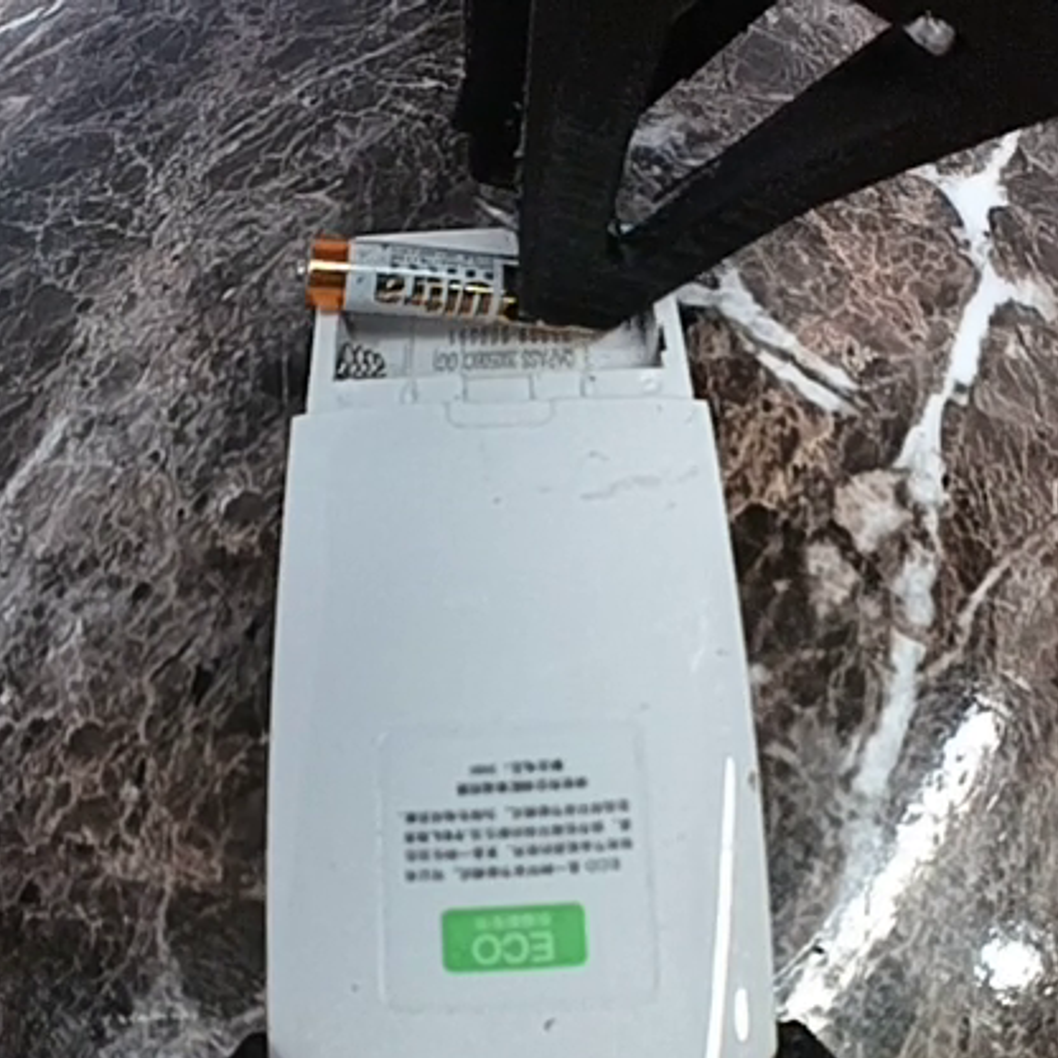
After a pan to centre the battery at [352, 278] that stops halfway, on which side of centre does the battery at [352, 278] remain, left or right?

left

Want the battery at [352, 278] closer to the image centre? Push it from which side, right or left?

left

